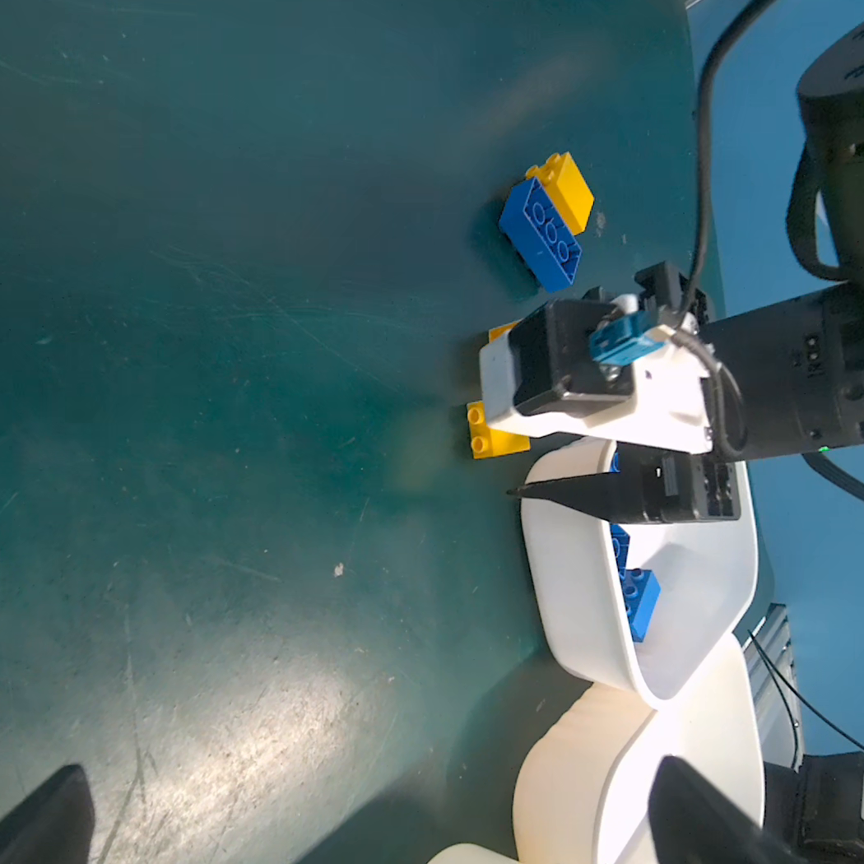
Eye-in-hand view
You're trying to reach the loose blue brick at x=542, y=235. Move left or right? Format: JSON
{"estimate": "right"}
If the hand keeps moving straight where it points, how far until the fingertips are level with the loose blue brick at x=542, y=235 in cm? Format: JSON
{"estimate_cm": 31.6}
